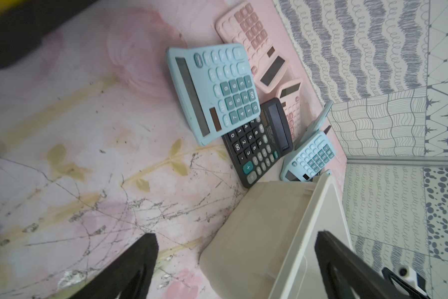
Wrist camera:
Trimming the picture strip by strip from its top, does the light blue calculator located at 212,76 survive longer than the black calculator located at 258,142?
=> no
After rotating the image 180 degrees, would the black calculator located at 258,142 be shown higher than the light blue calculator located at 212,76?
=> yes
